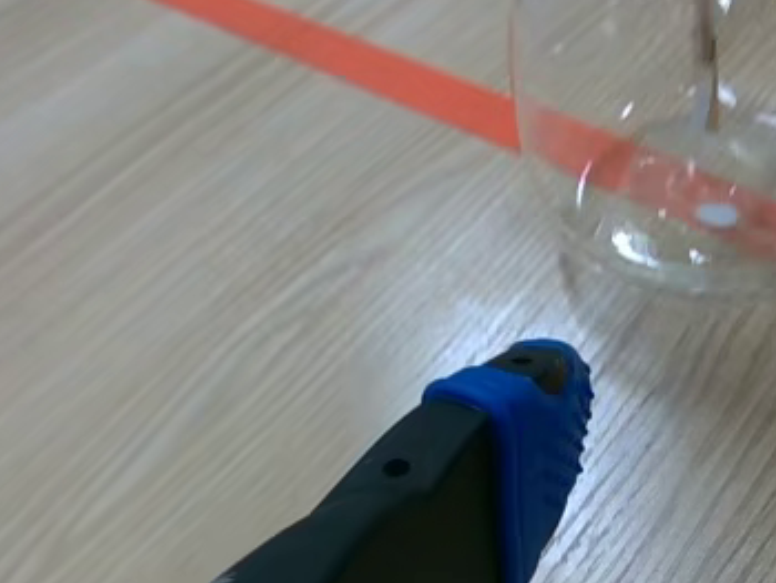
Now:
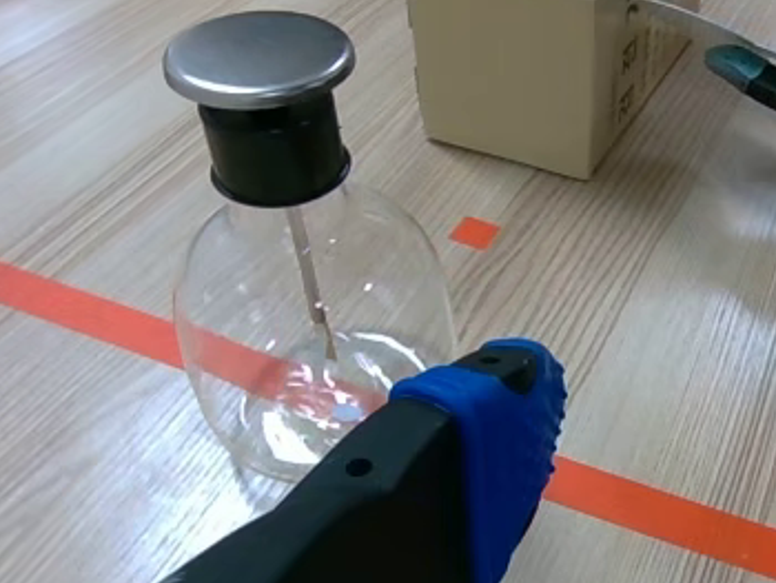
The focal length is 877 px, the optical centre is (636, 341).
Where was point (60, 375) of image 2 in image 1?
[358, 145]
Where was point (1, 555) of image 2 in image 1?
[277, 354]
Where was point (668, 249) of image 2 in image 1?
out of view
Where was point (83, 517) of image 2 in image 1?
[373, 318]
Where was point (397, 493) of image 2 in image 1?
on the gripper
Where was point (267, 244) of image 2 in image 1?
out of view
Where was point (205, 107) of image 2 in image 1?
out of view
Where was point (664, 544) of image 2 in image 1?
out of view
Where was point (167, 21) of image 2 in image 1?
out of view
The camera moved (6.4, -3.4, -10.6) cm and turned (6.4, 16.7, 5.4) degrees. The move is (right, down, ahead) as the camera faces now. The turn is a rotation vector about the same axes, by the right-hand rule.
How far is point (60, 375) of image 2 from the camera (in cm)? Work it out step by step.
In image 1: (358, 145)
Lens distortion: small
Corrected for the turn = (358, 145) rotated by (-6.4, -16.7, -5.4) degrees = (31, 268)
Shift in y = 268 − 375 = -107 px
Pixels from centre = 268 − 341 = -73 px
Depth = (focal length × move down − pixels from centre × move ahead) / shift = (877 × (-3.4) − (-73) × (-10.6)) / (-107) = (-2981.8 − 773.8) / (-107) = -3755.6 / (-107) = 35.1 cm
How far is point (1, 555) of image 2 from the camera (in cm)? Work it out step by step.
In image 1: (277, 354)
Lens distortion: too large to triangulate
Depth ≈ 29.5 cm
